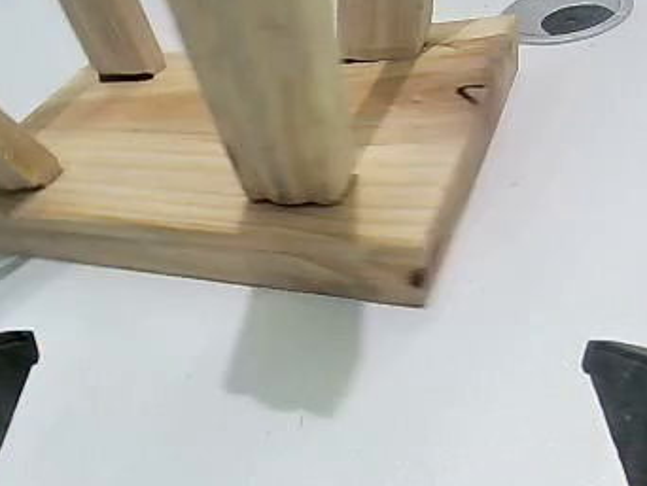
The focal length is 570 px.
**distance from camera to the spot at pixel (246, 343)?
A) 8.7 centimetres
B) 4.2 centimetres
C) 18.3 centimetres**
C) 18.3 centimetres

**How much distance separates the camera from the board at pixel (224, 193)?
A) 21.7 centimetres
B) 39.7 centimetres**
A) 21.7 centimetres

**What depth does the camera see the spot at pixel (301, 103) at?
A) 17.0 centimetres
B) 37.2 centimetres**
A) 17.0 centimetres

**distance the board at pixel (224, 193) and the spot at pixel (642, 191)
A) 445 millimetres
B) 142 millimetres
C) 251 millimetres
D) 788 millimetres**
B) 142 millimetres

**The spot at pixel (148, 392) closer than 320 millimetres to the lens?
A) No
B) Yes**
B) Yes

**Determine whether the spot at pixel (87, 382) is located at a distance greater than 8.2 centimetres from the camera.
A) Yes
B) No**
A) Yes

